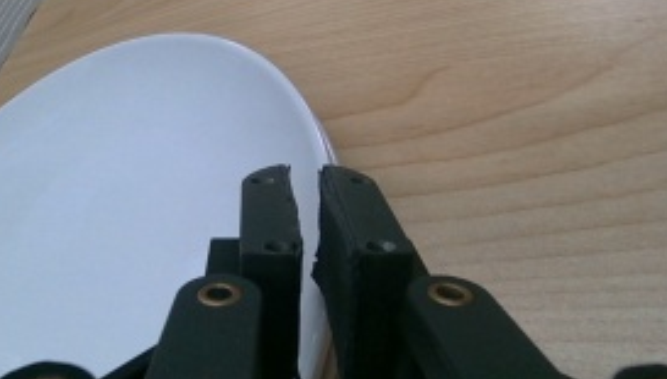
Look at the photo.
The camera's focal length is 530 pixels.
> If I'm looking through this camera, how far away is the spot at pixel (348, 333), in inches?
3.0 in.
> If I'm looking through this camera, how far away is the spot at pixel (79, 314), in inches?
6.8 in.
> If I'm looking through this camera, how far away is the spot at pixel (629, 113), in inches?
5.7 in.
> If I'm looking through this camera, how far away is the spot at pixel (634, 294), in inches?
4.8 in.
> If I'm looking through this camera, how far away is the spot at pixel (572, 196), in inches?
5.5 in.
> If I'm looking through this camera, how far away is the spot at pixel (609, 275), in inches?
5.0 in.
